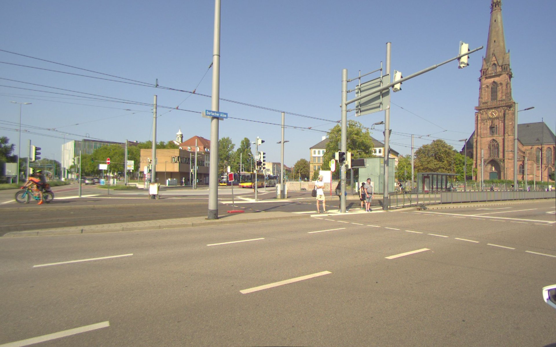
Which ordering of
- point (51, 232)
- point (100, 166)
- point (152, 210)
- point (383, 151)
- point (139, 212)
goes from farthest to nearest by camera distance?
point (100, 166) → point (383, 151) → point (152, 210) → point (139, 212) → point (51, 232)

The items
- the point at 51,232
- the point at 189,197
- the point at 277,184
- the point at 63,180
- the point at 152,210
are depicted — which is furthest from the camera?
the point at 63,180

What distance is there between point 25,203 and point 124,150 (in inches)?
1204

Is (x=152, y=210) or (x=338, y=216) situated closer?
(x=338, y=216)

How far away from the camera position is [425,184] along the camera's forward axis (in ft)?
124

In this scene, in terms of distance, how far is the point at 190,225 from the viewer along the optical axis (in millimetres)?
9095

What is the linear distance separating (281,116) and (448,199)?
564 inches

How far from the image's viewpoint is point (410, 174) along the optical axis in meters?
36.0

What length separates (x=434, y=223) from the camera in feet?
31.4

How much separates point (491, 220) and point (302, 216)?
6.92 meters

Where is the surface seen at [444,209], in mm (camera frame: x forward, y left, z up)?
(15401, -8905, -1770)

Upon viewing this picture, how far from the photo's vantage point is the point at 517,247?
6.20 m

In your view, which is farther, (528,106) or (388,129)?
(528,106)

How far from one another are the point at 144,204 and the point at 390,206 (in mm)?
14106

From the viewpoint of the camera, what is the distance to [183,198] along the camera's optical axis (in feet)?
65.3

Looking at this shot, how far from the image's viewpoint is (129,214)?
1198cm

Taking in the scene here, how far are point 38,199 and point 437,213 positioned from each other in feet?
70.6

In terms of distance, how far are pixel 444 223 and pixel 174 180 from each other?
187 feet

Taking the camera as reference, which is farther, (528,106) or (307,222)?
(528,106)

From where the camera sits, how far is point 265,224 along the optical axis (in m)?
9.23

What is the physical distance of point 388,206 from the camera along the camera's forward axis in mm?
16174

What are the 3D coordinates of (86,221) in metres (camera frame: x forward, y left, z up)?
(10.01, 6.82, -1.55)

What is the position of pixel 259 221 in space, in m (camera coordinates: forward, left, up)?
(9.67, 0.69, -1.51)
